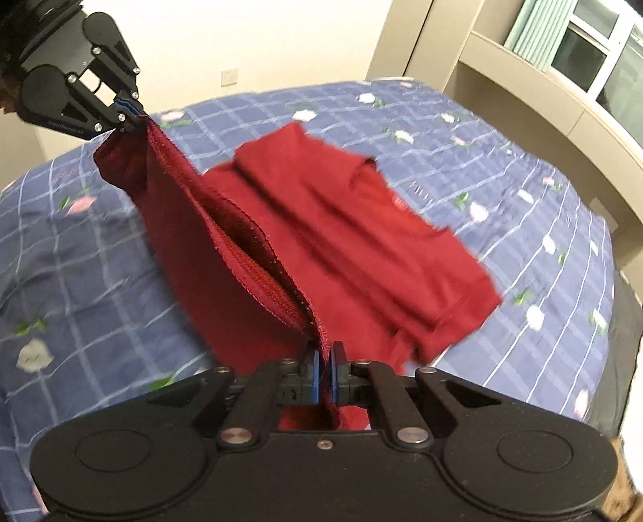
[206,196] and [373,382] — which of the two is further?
[206,196]

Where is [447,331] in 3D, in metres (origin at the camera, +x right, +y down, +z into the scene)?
(0.144, 0.065, 0.331)

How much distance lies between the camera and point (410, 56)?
1.36m

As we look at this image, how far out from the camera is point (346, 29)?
1.26 m

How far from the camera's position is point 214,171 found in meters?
0.41

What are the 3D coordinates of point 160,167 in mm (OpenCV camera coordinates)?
(-126, -83, 192)

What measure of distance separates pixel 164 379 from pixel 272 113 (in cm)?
55.3

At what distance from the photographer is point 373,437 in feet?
0.18

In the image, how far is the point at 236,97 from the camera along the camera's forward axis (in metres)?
0.59

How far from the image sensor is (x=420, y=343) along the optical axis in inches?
11.91

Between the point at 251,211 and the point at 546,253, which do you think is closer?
the point at 251,211

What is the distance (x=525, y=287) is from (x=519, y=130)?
5.089 feet

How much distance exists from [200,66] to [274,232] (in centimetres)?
121.3

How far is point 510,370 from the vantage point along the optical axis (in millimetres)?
331

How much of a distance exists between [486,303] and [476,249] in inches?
5.07

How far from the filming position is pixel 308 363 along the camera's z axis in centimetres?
10.9

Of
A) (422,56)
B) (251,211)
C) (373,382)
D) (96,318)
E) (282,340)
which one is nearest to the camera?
(373,382)

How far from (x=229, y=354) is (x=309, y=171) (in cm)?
33.1

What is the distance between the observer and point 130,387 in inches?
9.37

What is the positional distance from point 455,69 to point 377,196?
1403mm

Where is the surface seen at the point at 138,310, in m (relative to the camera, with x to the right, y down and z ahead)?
(-0.209, 0.038, 0.287)

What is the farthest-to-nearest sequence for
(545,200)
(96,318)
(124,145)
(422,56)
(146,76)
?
(422,56) → (146,76) → (545,200) → (96,318) → (124,145)
